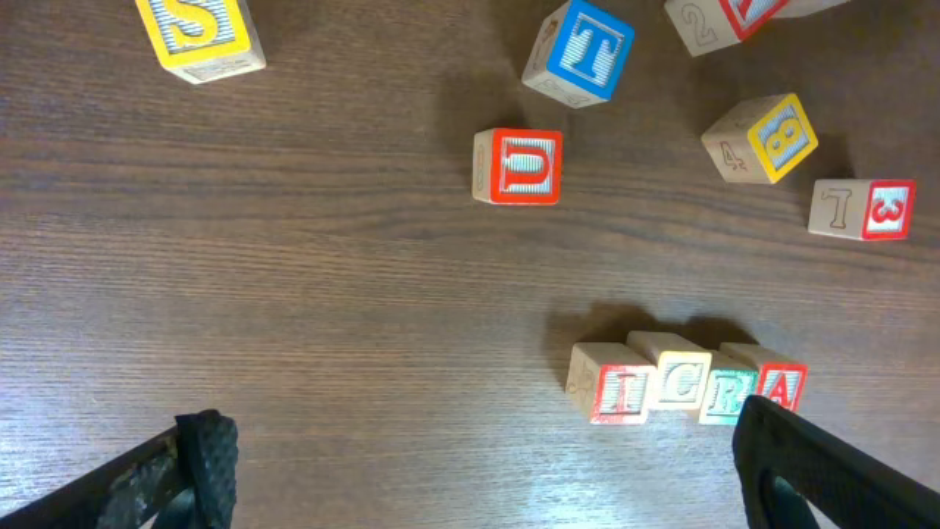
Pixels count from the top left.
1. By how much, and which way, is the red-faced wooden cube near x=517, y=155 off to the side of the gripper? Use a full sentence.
The left-right offset of the red-faced wooden cube near x=517, y=155 with respect to the end effector is 19 mm right.
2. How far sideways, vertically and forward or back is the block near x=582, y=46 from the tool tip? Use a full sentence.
Reaching the block near x=582, y=46 means the fingers travel 45 mm right, 67 mm up and 137 mm forward.
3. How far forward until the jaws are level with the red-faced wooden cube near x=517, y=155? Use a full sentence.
The approach-axis offset between the TCP and the red-faced wooden cube near x=517, y=155 is 121 mm.
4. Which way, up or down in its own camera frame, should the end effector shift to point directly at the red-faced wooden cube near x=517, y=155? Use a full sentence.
Pointing the TCP at the red-faced wooden cube near x=517, y=155 means moving it in the image up.
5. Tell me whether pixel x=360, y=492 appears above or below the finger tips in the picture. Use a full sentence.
In the picture, pixel x=360, y=492 is below the finger tips.
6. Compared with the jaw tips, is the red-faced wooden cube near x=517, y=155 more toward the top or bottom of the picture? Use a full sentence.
The red-faced wooden cube near x=517, y=155 is closer to the top edge than the jaw tips.
